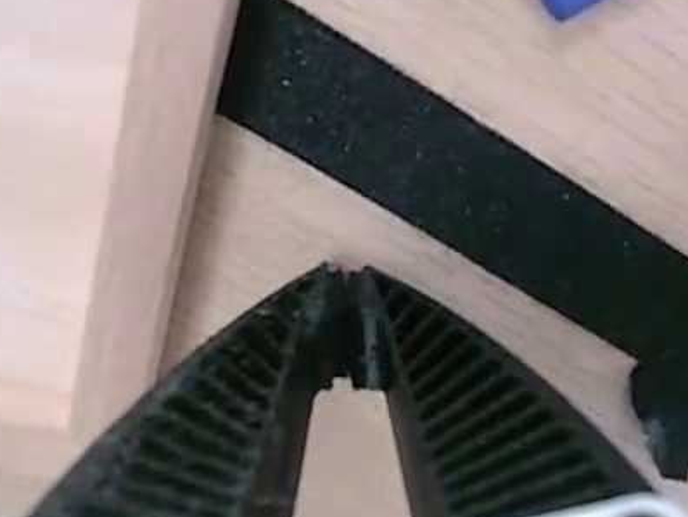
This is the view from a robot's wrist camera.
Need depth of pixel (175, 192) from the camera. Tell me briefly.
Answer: Close to 11.1 centimeters.
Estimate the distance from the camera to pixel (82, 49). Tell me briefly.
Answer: Depth: 10.7 centimeters.
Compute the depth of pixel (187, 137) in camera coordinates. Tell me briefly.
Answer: Depth: 10.6 centimeters.
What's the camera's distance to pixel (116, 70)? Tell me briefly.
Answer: Approximately 10.7 centimeters.
